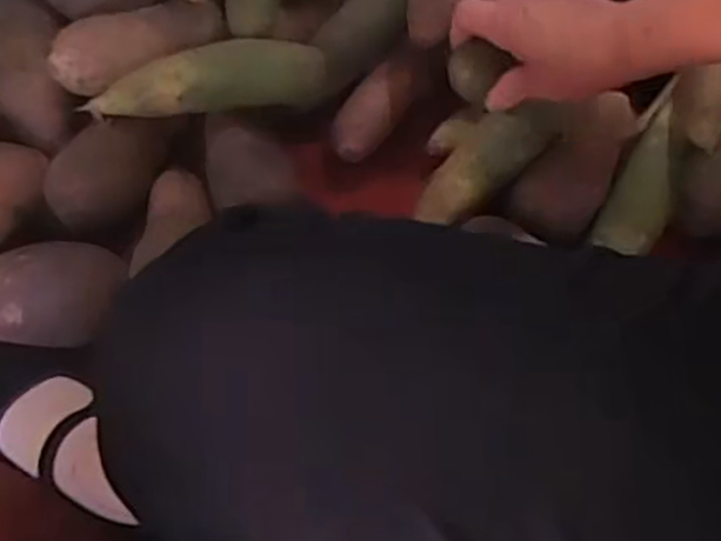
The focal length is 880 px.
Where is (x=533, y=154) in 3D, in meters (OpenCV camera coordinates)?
(0.144, -0.097, 0.737)

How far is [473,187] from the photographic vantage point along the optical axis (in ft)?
2.415

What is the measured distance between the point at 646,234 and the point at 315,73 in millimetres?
306

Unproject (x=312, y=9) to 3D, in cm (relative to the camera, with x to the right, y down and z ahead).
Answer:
(-4.6, -24.6, 82.4)

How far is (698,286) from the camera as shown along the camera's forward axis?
1.150 feet

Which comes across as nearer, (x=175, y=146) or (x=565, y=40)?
(x=565, y=40)

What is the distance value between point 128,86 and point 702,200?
489 mm

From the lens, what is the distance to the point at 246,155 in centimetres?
71.4

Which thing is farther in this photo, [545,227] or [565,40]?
[545,227]

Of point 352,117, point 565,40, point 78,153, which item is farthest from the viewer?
point 352,117

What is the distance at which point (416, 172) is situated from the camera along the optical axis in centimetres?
81.3

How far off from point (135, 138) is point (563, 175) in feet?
1.182

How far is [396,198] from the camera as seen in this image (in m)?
0.790

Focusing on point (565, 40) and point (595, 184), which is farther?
point (595, 184)

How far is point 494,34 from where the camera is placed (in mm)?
573

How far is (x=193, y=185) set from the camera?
2.378ft

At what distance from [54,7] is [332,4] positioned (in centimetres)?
25.6

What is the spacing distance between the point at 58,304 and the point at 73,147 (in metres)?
0.134

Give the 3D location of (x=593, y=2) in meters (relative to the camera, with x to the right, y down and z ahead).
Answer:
(0.145, -0.167, 0.552)

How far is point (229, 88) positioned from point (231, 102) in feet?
0.048

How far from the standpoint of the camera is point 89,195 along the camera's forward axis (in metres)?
0.715

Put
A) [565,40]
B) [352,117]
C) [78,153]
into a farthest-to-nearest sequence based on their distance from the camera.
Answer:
1. [352,117]
2. [78,153]
3. [565,40]

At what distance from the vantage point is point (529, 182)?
738 mm
